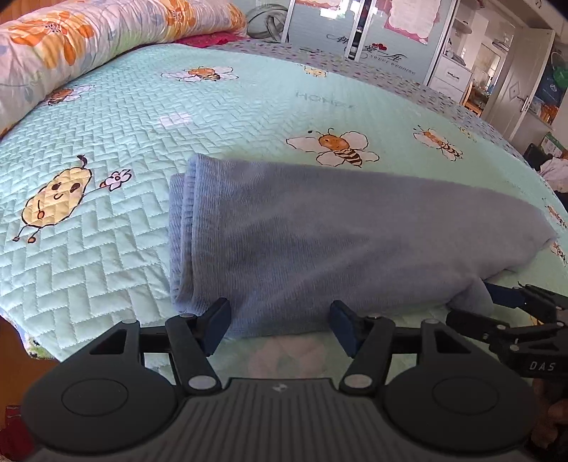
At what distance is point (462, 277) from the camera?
0.597 ft

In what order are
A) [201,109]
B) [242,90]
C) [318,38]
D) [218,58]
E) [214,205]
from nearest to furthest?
[214,205], [201,109], [242,90], [218,58], [318,38]

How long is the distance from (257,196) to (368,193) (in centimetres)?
12.2

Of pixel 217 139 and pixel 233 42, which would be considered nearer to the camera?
pixel 217 139

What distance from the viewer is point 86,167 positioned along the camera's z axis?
22.8 centimetres

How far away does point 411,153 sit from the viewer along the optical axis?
1.326ft

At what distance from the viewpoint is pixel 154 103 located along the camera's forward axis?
0.363 meters

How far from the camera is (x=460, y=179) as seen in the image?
0.394 metres

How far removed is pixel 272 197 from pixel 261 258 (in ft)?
0.206

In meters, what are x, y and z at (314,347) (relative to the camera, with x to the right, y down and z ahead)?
(0.022, 0.066, 0.154)

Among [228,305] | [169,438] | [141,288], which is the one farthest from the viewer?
[141,288]

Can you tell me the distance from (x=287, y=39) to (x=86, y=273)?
253.6 cm

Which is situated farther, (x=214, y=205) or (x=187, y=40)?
(x=187, y=40)

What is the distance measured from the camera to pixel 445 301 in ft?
0.601

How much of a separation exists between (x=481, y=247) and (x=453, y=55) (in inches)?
102.24

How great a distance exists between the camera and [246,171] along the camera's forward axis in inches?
8.65

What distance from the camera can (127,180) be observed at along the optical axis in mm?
224

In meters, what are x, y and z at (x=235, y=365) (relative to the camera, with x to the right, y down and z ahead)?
(-0.025, 0.070, 0.137)

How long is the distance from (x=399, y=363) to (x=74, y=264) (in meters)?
0.239

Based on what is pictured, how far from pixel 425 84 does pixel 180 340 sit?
8.922 feet

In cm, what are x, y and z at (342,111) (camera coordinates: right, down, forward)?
(12.8, -26.3, 47.8)

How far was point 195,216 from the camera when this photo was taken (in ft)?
0.561

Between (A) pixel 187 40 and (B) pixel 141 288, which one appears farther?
(A) pixel 187 40
